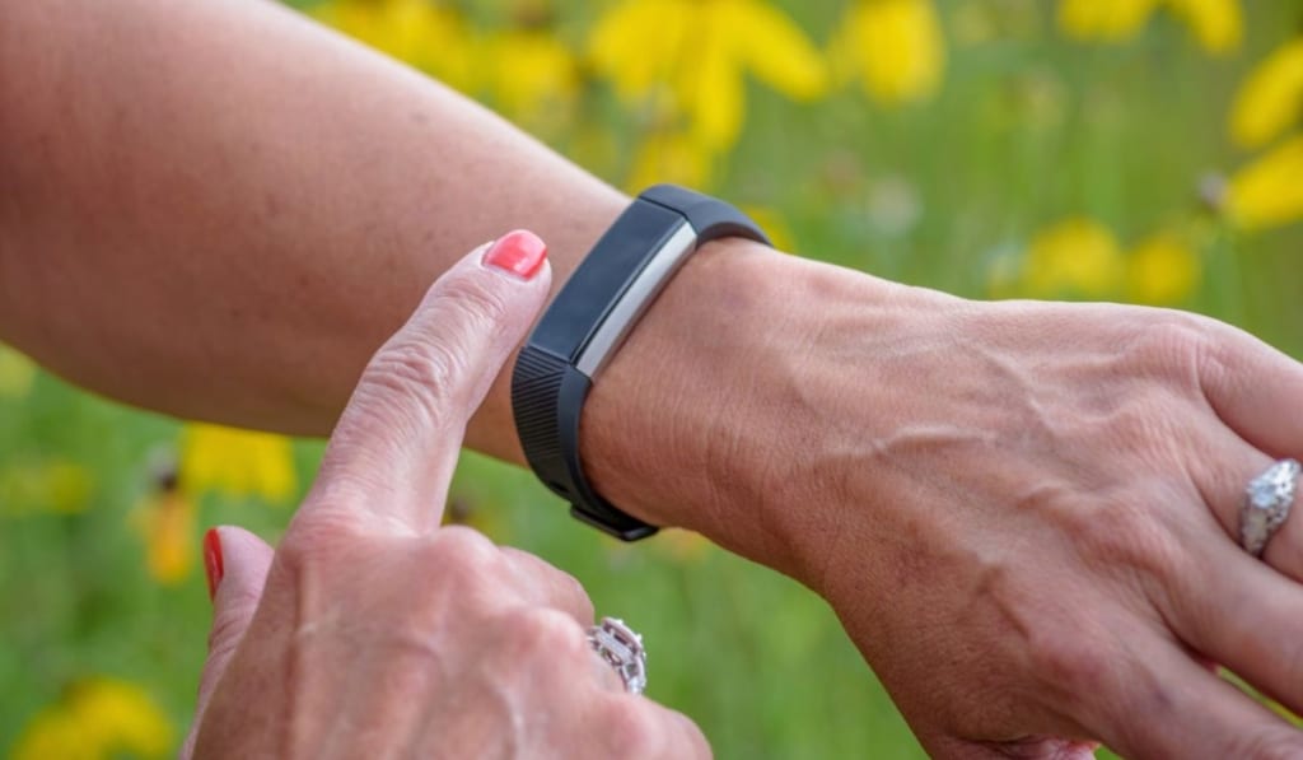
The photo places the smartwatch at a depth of 18.0 inches.
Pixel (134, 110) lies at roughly 19.4 inches from the camera.
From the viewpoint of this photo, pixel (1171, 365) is 16.3 inches away.
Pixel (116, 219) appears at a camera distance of 19.6 inches.
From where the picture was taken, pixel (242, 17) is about 19.8 inches away.
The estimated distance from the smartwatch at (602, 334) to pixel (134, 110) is 4.1 inches.
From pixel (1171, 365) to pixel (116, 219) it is 8.0 inches.
